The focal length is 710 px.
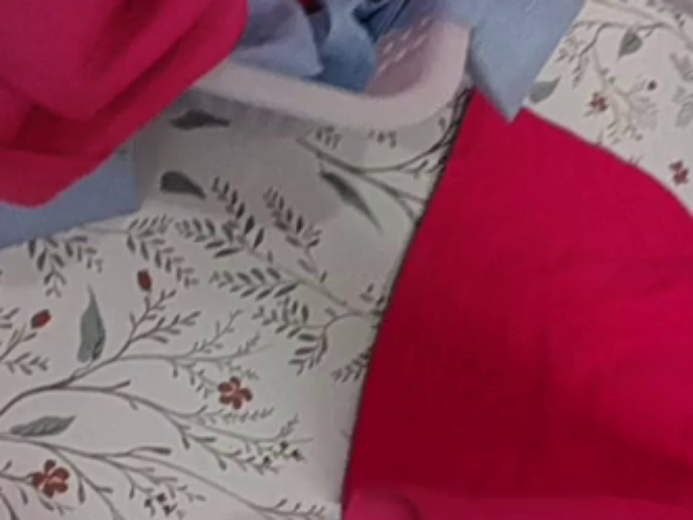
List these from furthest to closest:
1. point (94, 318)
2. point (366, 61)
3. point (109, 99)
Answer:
point (94, 318)
point (366, 61)
point (109, 99)

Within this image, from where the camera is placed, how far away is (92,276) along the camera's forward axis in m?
0.308

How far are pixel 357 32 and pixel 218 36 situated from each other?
66 mm

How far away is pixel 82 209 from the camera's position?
0.303 metres

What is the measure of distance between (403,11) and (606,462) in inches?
9.68

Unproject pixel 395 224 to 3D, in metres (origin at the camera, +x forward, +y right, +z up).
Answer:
(0.353, 0.024, 0.018)

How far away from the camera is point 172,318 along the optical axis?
1.025 feet

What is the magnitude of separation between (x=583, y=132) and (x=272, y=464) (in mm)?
260

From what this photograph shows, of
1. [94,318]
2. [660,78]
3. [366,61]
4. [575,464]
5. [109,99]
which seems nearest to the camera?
[109,99]

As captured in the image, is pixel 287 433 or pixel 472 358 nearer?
pixel 287 433

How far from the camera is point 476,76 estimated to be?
0.301 m

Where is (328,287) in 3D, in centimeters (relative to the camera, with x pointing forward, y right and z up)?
(33.6, -0.8, -1.3)

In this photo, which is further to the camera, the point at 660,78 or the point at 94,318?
the point at 660,78

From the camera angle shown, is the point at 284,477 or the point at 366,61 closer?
the point at 366,61

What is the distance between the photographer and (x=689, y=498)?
349 millimetres

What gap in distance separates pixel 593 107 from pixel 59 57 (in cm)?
32.5

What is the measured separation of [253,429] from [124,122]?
0.506 feet

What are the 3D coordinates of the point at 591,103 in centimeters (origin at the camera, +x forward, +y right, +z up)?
(41.1, 14.9, 9.7)

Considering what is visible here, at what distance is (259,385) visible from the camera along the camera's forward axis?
0.315m

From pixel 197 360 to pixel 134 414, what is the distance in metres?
0.037

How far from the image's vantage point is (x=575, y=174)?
0.391 metres

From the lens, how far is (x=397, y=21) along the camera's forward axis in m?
0.288

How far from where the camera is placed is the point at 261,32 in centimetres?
25.5
